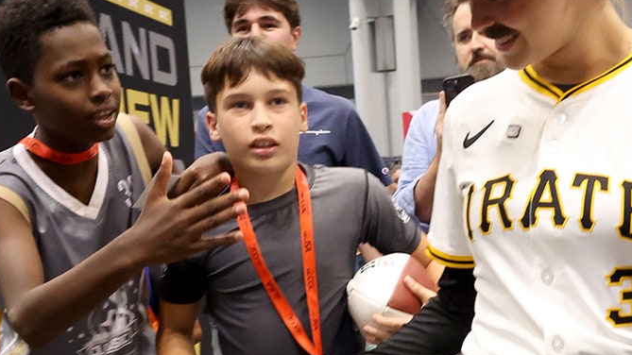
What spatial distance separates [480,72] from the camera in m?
2.75

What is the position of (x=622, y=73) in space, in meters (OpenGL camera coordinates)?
(0.52, 0.18, -1.28)

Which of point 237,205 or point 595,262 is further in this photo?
point 237,205

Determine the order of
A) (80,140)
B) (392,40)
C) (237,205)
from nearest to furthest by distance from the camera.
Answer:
1. (237,205)
2. (80,140)
3. (392,40)

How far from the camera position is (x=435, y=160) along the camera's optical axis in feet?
8.28

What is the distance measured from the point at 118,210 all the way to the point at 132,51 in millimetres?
2024

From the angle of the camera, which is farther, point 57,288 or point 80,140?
point 80,140

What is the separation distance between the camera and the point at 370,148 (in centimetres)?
287

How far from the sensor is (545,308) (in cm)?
129

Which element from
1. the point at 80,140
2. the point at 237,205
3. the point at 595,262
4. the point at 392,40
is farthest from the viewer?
the point at 392,40

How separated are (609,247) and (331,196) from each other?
0.98m

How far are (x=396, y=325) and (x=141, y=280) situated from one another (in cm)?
75

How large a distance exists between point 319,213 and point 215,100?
0.42m

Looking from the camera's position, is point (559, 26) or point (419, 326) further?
point (419, 326)

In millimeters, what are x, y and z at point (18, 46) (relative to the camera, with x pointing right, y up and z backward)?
(-725, 321, -1922)

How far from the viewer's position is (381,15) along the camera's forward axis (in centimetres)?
1273

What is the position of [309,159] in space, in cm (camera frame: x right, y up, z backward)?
(-2, 7, -275)

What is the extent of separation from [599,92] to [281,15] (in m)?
1.90

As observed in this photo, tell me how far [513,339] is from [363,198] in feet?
2.80

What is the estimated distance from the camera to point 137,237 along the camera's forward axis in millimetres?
1524

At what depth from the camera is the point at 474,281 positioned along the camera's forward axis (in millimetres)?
1530

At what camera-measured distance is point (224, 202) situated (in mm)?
1475

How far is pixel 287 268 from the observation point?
2006mm
